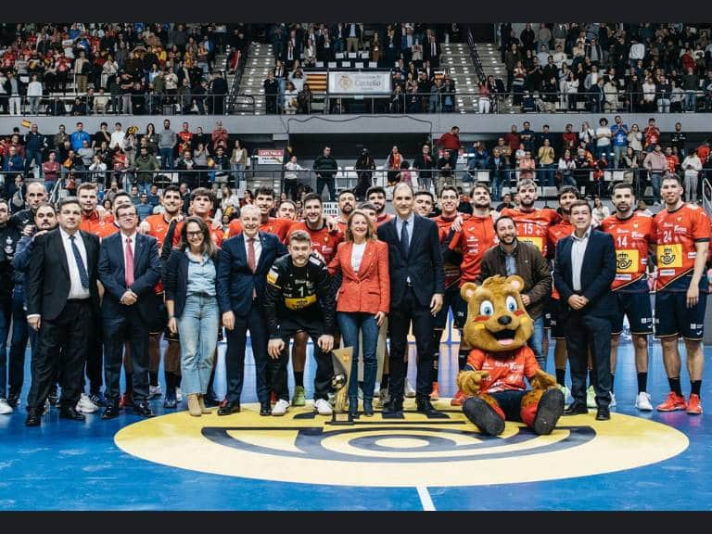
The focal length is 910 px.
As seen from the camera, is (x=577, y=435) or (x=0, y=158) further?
(x=0, y=158)

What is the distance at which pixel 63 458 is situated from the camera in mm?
6312

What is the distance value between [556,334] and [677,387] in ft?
3.99

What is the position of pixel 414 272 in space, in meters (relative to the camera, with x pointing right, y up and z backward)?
(0.51, -0.04, -7.91)

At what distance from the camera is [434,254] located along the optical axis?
7.96m

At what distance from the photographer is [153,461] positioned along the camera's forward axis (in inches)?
245

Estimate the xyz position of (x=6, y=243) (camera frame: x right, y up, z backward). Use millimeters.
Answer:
(-3141, 212, -8156)

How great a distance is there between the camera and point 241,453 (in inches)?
254

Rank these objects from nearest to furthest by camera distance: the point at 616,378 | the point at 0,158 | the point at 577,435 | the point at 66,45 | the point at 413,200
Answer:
the point at 577,435 → the point at 413,200 → the point at 616,378 → the point at 0,158 → the point at 66,45

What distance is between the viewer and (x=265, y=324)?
807cm

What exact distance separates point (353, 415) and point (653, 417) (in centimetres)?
261

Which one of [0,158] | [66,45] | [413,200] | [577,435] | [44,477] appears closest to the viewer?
[44,477]

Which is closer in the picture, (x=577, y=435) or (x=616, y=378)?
(x=577, y=435)

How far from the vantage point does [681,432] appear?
725cm

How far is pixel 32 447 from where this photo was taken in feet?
22.0

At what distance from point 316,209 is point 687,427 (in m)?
3.73

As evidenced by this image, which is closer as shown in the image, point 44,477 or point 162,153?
point 44,477

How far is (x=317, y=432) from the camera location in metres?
7.20

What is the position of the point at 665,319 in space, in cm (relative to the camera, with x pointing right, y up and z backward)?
(280, -47, -823)

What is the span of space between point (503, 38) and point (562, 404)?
2247 centimetres

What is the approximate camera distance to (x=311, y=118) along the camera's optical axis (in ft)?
77.7

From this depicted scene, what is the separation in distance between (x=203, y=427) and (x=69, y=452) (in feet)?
4.03

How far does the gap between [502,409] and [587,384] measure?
6.20ft
